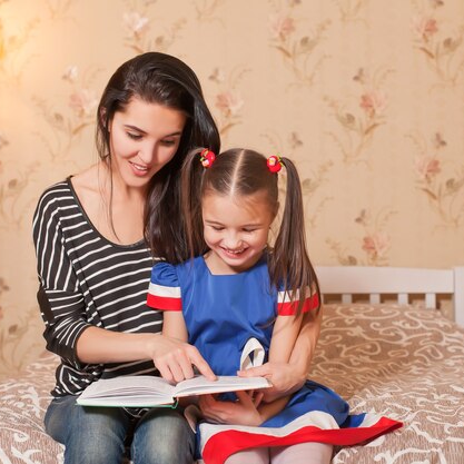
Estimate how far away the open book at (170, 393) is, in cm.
139.4
